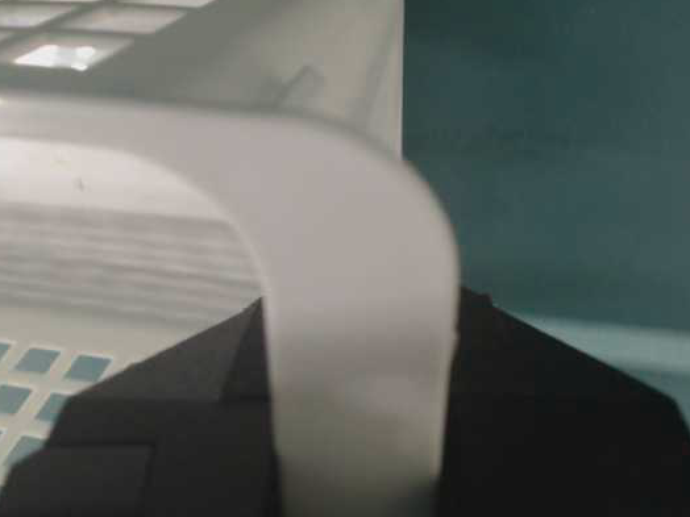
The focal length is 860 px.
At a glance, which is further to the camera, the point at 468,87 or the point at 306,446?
the point at 468,87

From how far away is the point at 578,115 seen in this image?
197 mm

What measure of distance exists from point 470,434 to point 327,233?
0.029m

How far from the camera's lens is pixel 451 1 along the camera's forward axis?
0.616ft

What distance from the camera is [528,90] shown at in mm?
196

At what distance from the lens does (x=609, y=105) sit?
194 millimetres

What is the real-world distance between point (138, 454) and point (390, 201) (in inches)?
1.44

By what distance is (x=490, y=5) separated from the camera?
187mm

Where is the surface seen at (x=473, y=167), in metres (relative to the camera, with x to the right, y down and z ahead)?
(0.031, -0.022, 0.211)

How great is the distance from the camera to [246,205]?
7.8cm

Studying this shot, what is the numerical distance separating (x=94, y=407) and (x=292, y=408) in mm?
22

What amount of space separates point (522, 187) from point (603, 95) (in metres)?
0.030

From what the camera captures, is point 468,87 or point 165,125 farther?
point 468,87

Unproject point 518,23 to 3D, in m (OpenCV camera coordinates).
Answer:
(0.038, -0.051, 0.188)

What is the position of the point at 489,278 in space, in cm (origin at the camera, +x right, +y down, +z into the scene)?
(3.9, 0.5, 22.9)

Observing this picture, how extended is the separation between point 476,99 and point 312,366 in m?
0.129

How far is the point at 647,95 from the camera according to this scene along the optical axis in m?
0.191

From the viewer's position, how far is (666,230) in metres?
0.210

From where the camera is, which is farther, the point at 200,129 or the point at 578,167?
the point at 578,167

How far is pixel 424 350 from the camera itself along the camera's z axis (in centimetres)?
8.3

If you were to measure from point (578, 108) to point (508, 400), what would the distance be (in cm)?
11.8
